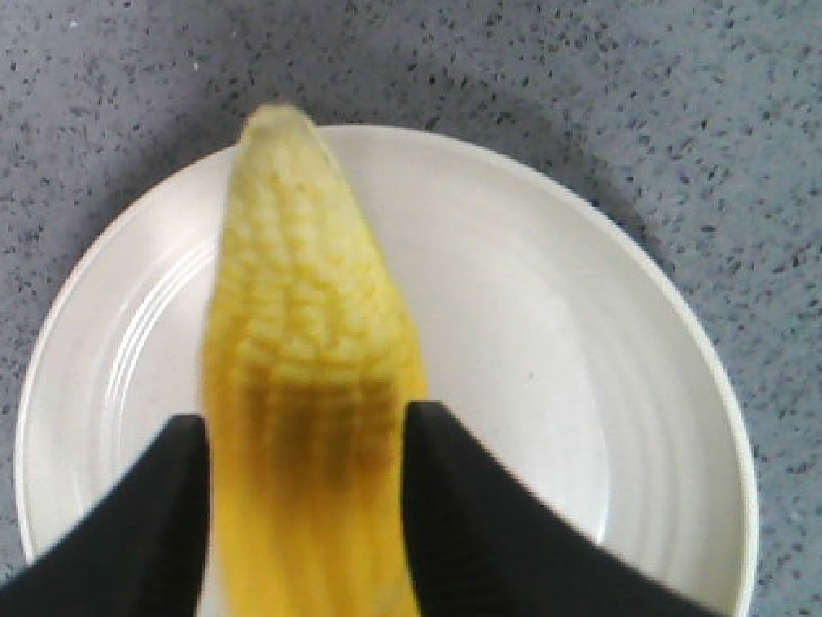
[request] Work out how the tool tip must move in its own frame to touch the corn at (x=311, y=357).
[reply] Right by 0.1 centimeters, up by 0.9 centimeters, forward by 1.7 centimeters.
